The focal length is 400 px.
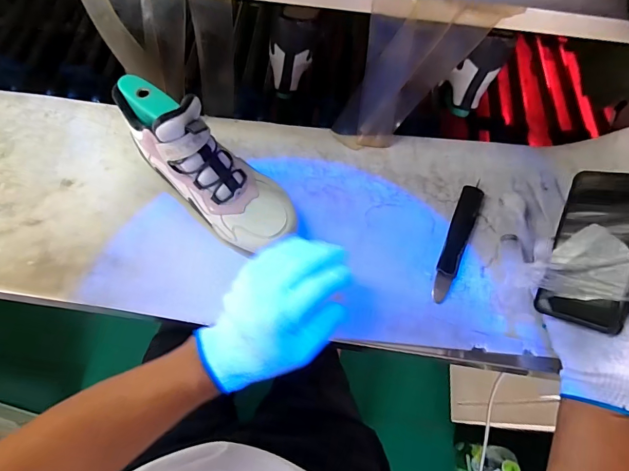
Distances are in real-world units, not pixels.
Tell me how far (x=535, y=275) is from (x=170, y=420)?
1.367 ft

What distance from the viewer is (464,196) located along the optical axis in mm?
555

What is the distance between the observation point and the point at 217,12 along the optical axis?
0.440m

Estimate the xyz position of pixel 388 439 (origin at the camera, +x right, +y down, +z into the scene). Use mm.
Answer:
(195, 550, 1092)

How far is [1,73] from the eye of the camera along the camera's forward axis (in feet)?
2.125

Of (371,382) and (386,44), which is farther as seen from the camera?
(371,382)

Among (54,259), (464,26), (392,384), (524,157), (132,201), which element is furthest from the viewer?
(392,384)

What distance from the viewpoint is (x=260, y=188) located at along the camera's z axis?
487 mm

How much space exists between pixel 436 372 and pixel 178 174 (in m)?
0.927

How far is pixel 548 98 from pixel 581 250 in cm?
43.1

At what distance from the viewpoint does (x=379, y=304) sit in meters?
0.499

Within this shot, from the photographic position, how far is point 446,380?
1102 mm

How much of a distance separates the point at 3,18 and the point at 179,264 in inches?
27.90

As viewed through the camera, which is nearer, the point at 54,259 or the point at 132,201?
the point at 54,259

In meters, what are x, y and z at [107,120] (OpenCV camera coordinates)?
(-0.307, -0.170, 0.565)

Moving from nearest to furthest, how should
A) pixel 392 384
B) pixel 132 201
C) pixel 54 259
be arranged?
1. pixel 54 259
2. pixel 132 201
3. pixel 392 384

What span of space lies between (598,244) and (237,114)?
520mm

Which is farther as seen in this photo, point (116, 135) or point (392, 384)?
point (392, 384)

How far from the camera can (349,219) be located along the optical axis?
0.535 metres

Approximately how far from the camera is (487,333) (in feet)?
1.635

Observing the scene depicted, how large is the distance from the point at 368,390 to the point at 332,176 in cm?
78.6

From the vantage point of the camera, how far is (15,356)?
131.4 centimetres

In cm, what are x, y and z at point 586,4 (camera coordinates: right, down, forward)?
(24.9, -21.5, 38.7)
